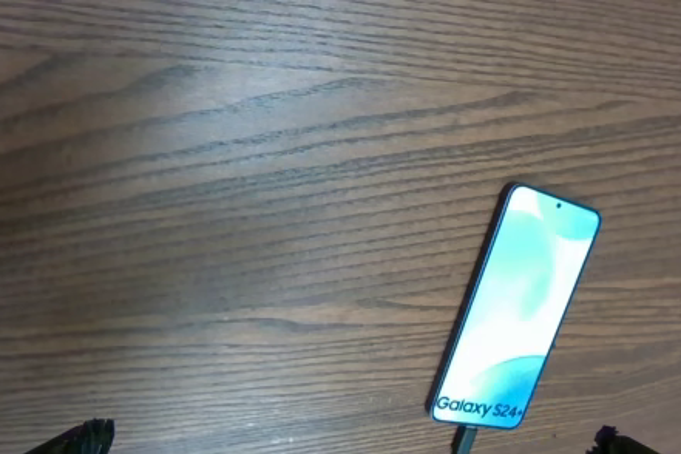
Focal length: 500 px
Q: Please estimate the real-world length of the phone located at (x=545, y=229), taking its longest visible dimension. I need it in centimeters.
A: 15.5
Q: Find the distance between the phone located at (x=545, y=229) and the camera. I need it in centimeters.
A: 30.8
